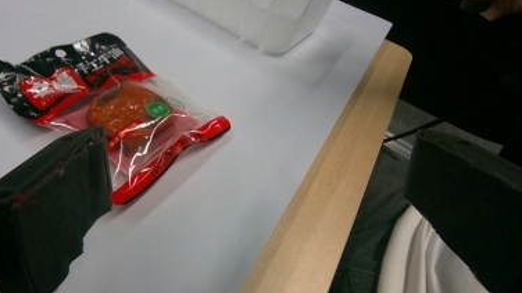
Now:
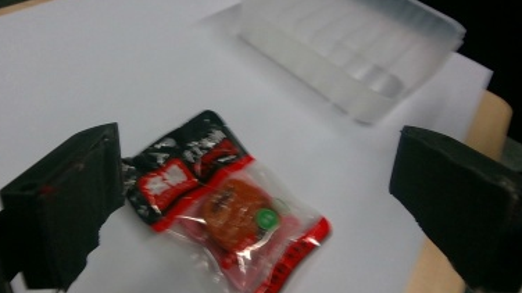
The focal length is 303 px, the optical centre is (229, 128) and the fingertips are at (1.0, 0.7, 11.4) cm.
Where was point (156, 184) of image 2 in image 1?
[41, 88]
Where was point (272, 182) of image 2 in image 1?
[170, 89]
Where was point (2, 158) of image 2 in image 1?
out of view
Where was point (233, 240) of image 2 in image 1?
[118, 127]
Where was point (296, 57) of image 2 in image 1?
out of view
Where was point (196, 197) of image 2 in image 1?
[84, 98]
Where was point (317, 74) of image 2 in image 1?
[224, 9]
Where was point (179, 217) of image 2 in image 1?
[65, 117]
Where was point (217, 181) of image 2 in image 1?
[110, 86]
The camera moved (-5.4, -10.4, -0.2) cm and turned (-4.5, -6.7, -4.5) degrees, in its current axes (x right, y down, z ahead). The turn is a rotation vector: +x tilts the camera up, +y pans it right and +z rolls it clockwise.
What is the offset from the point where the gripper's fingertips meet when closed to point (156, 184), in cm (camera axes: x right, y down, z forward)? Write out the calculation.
In image 1: (41, 88)
Lens distortion: small
Corrected for the turn = (41, 88) rotated by (4.5, 6.7, 4.5) degrees = (89, 54)
Shift in y = 54 - 184 = -130 px
Pixels from centre = 54 - 128 = -74 px
Depth = (focal length * move down - pixels from centre * move ahead) / shift = (303 * (-10.4) - (-74) * (-0.2)) / (-130) = (-3151.2 - 14.8) / (-130) = -3166 / (-130) = 24.4 cm
Right of the camera = (x - centre x) * depth / focal length = (156 - 229) * 24.4 / 303 = -5.9 cm
Down from the camera = (y - centre y) * depth / focal length = (184 - 128) * 24.4 / 303 = 4.5 cm
Offset = (right, down, depth) - fingertips = (-5.9, 4.5, 24.4) - (1.0, 0.7, 11.4) = (-6.9, 3.8, 13.0) cm
Between the fingers? no
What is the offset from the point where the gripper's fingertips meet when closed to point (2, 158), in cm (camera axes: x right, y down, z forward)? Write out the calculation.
In image 1: out of view, so can't triangulate
Depth ~ 24.8 cm
Right of the camera ~ -18.9 cm
Down from the camera ~ 2.6 cm
Offset = (right, down, depth) - fingertips = (-18.9, 2.6, 24.8) - (1.0, 0.7, 11.4) = (-19.9, 1.9, 13.4) cm
Between the fingers? no
